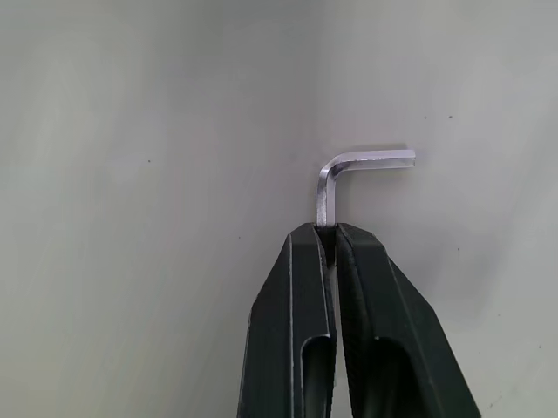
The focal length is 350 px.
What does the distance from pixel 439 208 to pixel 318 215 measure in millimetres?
36

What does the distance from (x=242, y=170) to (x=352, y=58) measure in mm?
46

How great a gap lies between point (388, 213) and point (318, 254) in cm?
3.6

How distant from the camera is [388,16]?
0.100 meters

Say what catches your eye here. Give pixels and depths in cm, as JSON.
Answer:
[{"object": "loose hex key", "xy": [375, 160], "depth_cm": 10.1}]

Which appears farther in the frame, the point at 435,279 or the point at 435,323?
the point at 435,279

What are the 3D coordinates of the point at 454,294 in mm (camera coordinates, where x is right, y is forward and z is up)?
(53, 100, -25)

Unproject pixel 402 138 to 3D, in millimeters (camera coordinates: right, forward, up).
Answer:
(37, 101, 20)

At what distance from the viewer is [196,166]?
0.344ft

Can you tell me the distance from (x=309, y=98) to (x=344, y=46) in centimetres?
1.8

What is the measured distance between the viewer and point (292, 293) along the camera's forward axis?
6.6 centimetres

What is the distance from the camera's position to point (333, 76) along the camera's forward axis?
10.2 centimetres

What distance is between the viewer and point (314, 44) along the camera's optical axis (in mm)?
102

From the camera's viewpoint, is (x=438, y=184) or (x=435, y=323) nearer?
(x=435, y=323)

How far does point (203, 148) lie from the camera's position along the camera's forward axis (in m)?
0.104

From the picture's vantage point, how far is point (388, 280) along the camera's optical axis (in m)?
0.069

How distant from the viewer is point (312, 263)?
0.240 feet

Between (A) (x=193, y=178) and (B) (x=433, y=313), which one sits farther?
(A) (x=193, y=178)
